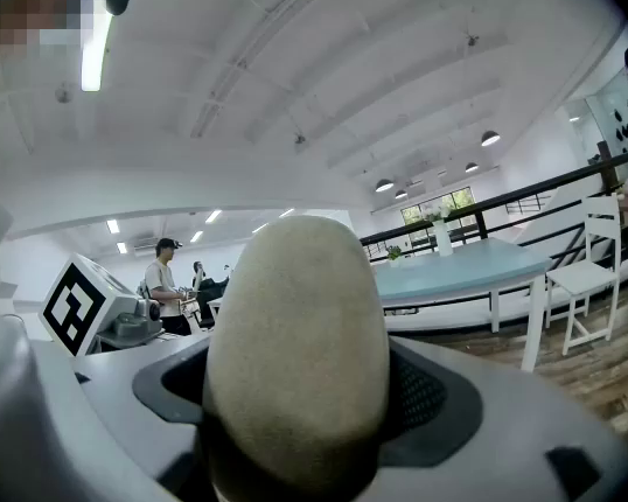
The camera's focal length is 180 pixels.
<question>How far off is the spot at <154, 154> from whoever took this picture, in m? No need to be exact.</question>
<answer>~1.9 m.</answer>
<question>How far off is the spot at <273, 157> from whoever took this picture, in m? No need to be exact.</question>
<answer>~3.6 m.</answer>
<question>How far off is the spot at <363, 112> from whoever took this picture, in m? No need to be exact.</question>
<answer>~3.3 m.</answer>
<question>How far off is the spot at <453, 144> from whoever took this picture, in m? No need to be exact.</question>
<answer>~4.2 m.</answer>
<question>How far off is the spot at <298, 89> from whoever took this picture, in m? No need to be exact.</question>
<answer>~2.3 m.</answer>
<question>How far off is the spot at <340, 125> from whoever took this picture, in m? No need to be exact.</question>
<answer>~3.6 m.</answer>
